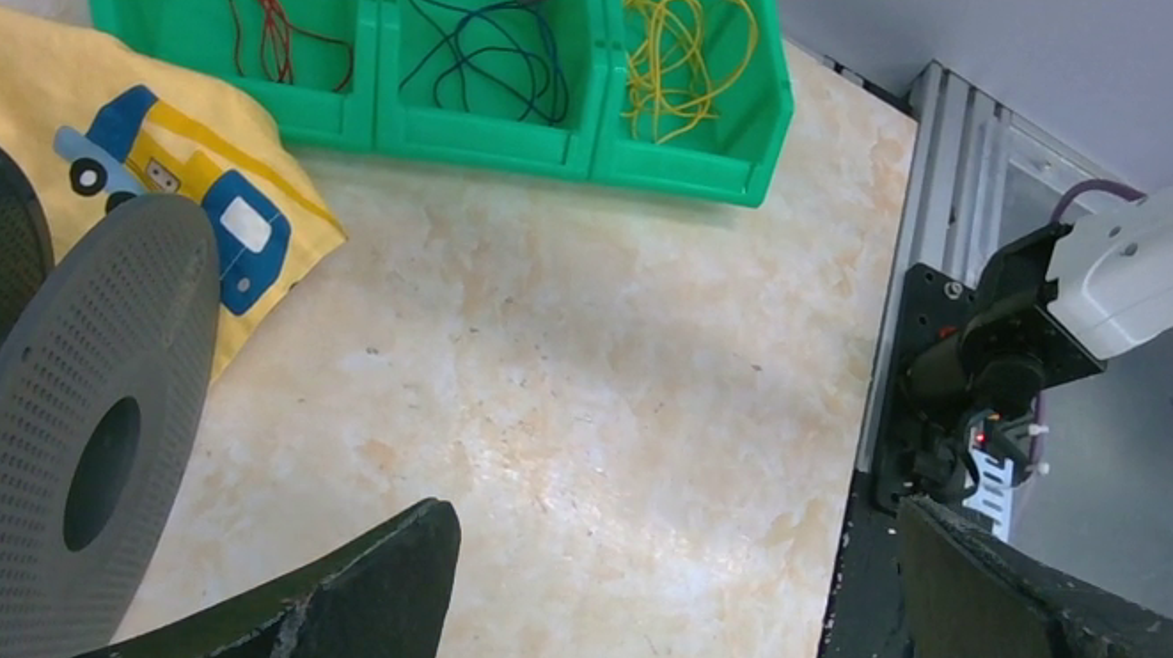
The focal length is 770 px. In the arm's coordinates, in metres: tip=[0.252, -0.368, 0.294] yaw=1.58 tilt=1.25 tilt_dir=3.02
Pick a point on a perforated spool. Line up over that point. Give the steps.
Perforated spool: pixel (22, 598)
Where the gripper would land: (483, 628)
Offset right in the image: about -0.150 m
Offset up in the image: about -0.007 m (measured parallel to the ground, though from here the point appears above the landing spot)
Image right, in the arm's axes = (cos(yaw), sin(yaw)) = (cos(1.58), sin(1.58)) = (-0.009, 1.000)
Image up, in the arm's axes = (-sin(yaw), cos(yaw)) = (-1.000, -0.009)
Move = offset right * image right + offset up * image up = -0.150 * (-0.009, 1.000) + (-0.007) * (-1.000, -0.009) = (0.008, -0.150) m
Goal = tip + move = (0.252, -0.368) + (0.008, -0.150) = (0.260, -0.518) m
Length of the move = sqrt(0.008^2 + (-0.150)^2) = 0.150 m
Lined up before the move (within 0.02 m)? 0.150 >= 0.02, so no
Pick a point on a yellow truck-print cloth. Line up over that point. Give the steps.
Yellow truck-print cloth: pixel (116, 125)
Where the gripper would land: (483, 628)
Offset right in the image: about -0.192 m
Offset up in the image: about 0.212 m
Image right, in the arm's axes = (cos(yaw), sin(yaw)) = (cos(1.58), sin(1.58)) = (-0.009, 1.000)
Image up, in the arm's axes = (-sin(yaw), cos(yaw)) = (-1.000, -0.009)
Move = offset right * image right + offset up * image up = -0.192 * (-0.009, 1.000) + 0.212 * (-1.000, -0.009) = (-0.210, -0.194) m
Goal = tip + move = (0.252, -0.368) + (-0.210, -0.194) = (0.042, -0.562) m
Length of the move = sqrt((-0.210)^2 + (-0.194)^2) = 0.286 m
Lined up before the move (within 0.02 m)? 0.286 >= 0.02, so no
